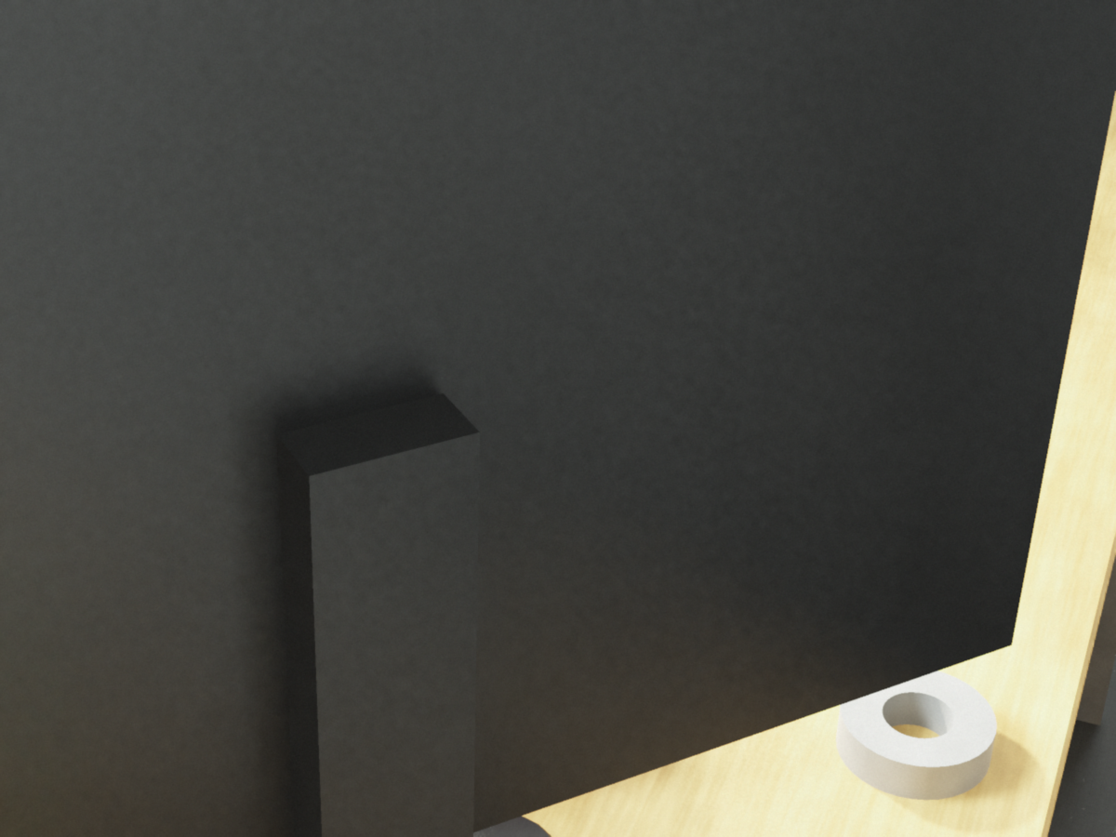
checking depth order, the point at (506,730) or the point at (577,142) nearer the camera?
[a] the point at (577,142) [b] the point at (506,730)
[a] the point at (577,142)

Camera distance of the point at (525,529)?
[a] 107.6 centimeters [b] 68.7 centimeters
[b] 68.7 centimeters

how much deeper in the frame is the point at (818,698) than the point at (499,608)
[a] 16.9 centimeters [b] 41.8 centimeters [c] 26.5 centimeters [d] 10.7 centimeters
[d] 10.7 centimeters

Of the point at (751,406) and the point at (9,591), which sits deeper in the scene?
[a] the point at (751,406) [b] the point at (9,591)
[a] the point at (751,406)

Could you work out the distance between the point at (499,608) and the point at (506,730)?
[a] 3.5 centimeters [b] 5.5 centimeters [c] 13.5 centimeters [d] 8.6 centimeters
[b] 5.5 centimeters

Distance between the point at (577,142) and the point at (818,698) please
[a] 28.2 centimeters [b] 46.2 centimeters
[a] 28.2 centimeters

